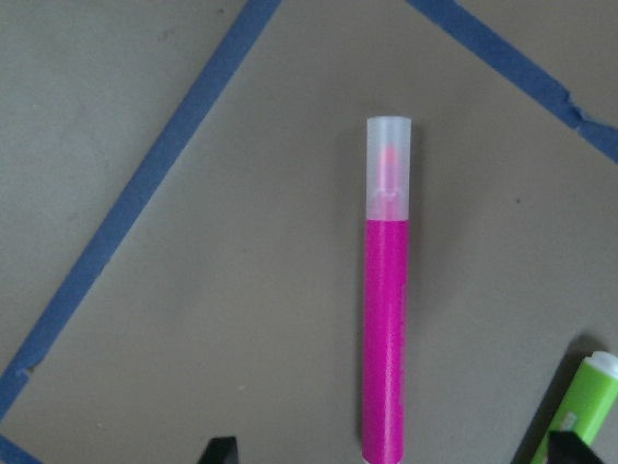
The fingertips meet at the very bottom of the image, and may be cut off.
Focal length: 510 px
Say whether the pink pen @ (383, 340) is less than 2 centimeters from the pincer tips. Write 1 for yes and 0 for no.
0

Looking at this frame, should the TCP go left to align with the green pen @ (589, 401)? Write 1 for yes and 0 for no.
0

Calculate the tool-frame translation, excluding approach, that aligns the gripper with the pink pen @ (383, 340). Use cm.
Left by 0.1 centimeters; up by 2.6 centimeters.

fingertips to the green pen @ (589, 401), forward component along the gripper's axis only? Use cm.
Around 2.5 centimeters.

